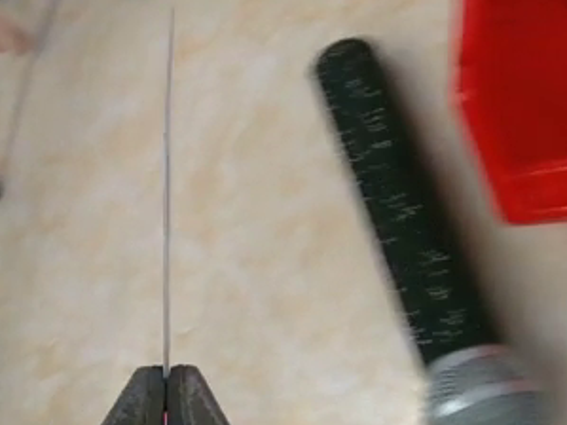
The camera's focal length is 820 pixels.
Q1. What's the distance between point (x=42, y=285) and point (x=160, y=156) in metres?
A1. About 0.152 meters.

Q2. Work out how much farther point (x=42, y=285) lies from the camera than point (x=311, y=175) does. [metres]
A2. About 0.149 meters.

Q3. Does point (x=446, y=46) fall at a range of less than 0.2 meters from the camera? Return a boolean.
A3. False

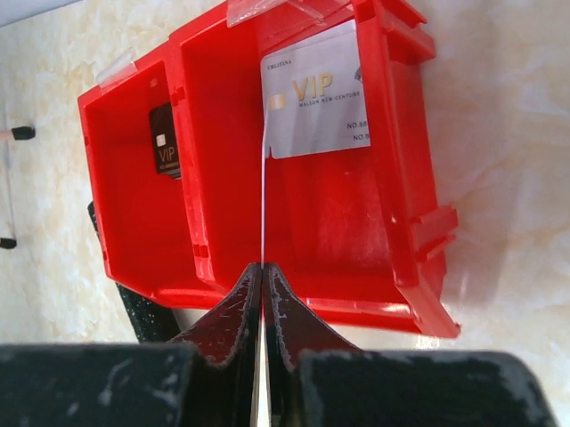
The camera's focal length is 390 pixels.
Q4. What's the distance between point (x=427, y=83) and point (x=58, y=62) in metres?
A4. About 0.465 meters.

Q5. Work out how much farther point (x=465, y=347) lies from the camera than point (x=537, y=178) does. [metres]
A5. About 0.029 meters.

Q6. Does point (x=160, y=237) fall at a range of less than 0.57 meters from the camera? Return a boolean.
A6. True

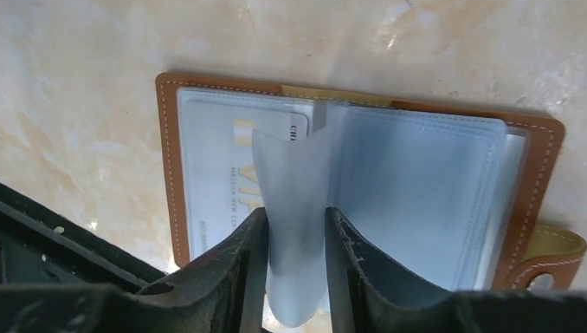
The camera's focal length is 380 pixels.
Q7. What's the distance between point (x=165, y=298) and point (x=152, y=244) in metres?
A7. About 0.154 meters.

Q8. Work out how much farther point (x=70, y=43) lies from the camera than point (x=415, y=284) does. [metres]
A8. About 0.104 meters.

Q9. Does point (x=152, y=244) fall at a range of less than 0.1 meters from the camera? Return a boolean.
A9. False

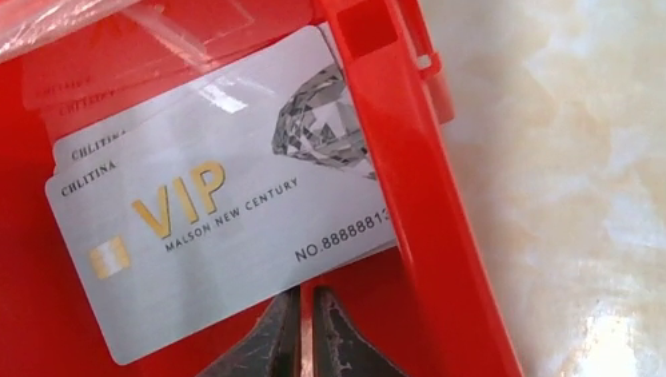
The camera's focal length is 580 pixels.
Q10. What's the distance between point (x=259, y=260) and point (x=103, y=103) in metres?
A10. About 0.054 meters.

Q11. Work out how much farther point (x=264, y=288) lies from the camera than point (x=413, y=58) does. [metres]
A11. About 0.058 meters.

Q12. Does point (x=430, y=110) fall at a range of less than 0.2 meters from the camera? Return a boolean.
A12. True

